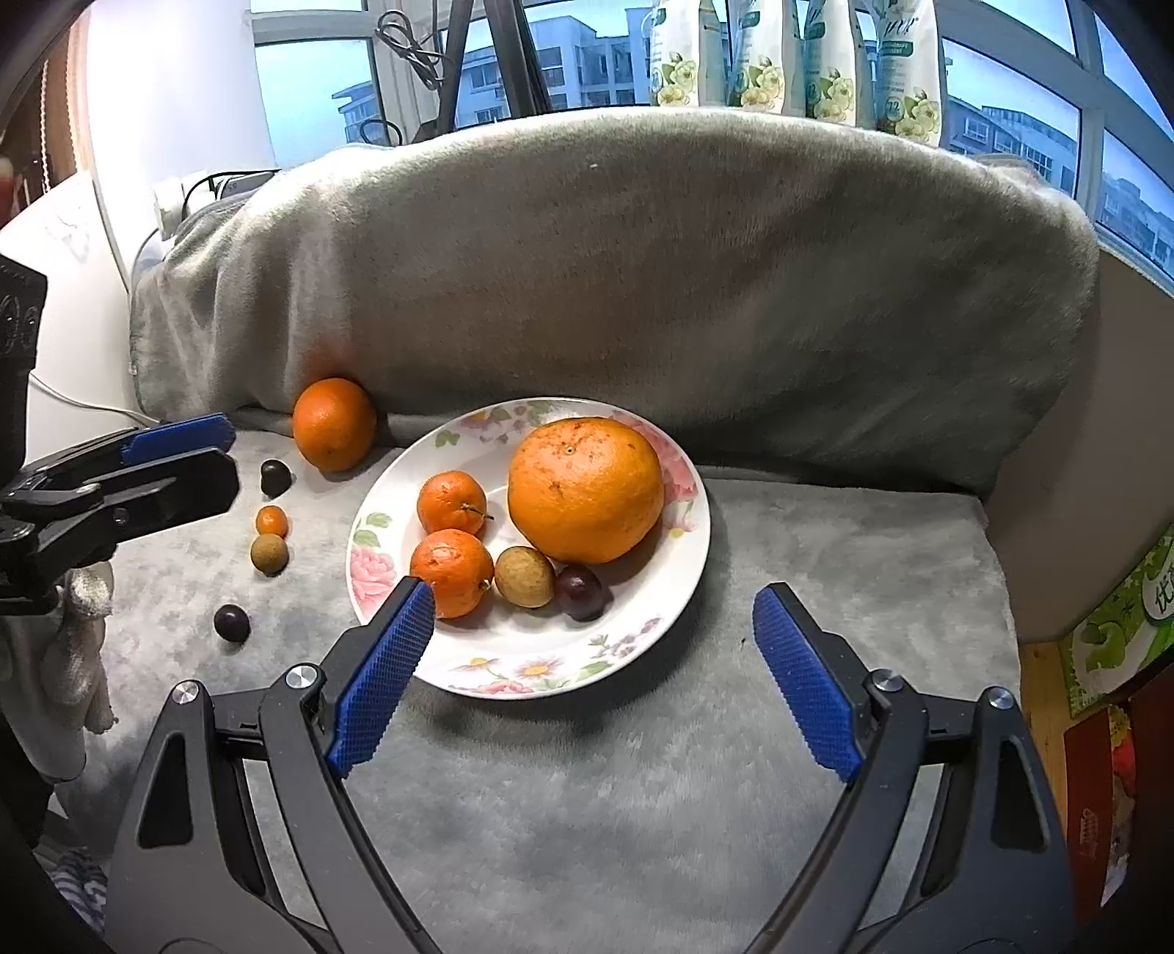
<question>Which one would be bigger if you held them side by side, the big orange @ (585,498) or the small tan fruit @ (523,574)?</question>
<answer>The big orange</answer>
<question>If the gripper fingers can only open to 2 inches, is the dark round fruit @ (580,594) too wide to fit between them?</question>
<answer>Nope</answer>
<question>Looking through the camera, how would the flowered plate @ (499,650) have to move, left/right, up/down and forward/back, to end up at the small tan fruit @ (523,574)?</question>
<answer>0.4 inches to the right, then 1.2 inches up, then 0.5 inches forward</answer>
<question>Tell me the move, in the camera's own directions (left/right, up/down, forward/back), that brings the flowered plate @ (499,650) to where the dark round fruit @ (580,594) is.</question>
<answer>1.4 inches to the right, then 1.0 inches up, then 0.2 inches forward</answer>
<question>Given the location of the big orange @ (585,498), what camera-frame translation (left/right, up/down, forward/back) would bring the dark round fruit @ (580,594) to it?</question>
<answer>0.1 inches to the right, then 1.6 inches up, then 0.2 inches back</answer>
